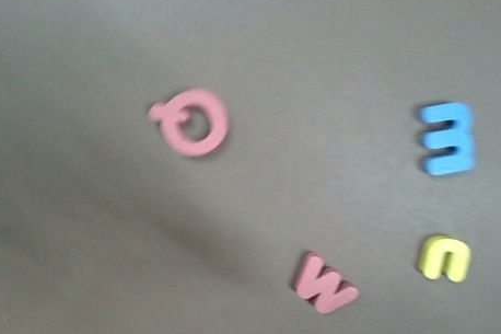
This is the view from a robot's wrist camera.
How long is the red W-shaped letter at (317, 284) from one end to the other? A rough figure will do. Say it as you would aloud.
Three centimetres
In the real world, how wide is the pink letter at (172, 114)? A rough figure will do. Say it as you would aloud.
Three centimetres
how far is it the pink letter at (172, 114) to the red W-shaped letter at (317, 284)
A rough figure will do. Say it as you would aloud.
Twelve centimetres
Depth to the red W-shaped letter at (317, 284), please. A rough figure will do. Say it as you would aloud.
Twenty-four centimetres
